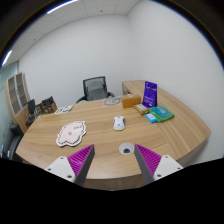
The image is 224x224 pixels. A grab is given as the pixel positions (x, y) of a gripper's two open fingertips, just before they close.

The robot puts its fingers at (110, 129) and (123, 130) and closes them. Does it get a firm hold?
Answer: No

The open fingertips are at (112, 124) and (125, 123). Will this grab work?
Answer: Yes

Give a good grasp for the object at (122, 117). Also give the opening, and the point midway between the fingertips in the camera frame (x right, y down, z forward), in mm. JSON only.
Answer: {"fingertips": [[112, 124], [125, 123]], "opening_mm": 78, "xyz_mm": [40, 71, 500]}

